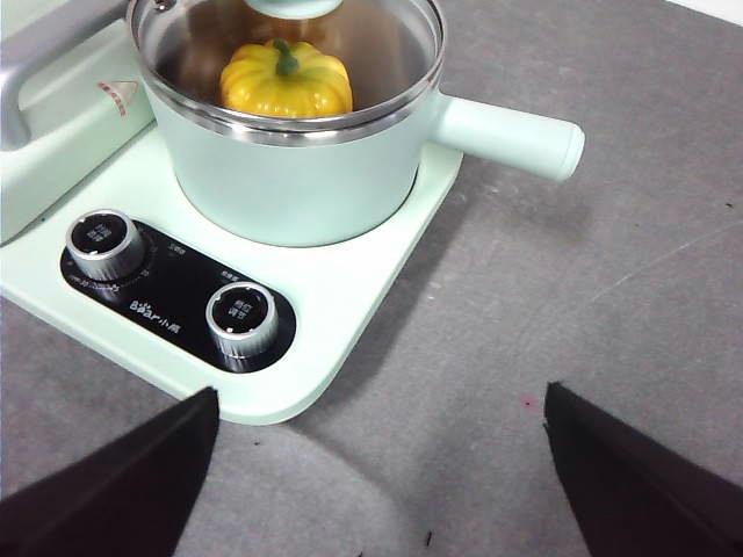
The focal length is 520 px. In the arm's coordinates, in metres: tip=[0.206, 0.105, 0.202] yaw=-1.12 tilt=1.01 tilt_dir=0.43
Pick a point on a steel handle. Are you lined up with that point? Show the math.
Steel handle: pixel (37, 45)
Going straight down, the gripper lands at: (365, 549)
Offset right in the picture ≈ -0.173 m
Offset up in the picture ≈ 0.200 m
Picture right, in the arm's axes = (cos(yaw), sin(yaw)) = (cos(-1.12), sin(-1.12)) = (0.436, -0.900)
Picture up, in the arm's axes = (-sin(yaw), cos(yaw)) = (0.900, 0.436)
Move = offset right × picture right + offset up × picture up = -0.173 × (0.436, -0.900) + 0.200 × (0.900, 0.436) = (0.105, 0.243) m
New position = tip + move = (0.206, 0.105) + (0.105, 0.243) = (0.311, 0.348) m
Distance to move = √(0.105² + 0.243²) = 0.265 m
Lined up (within 0.02 m)? 0.265 ≥ 0.02, so no
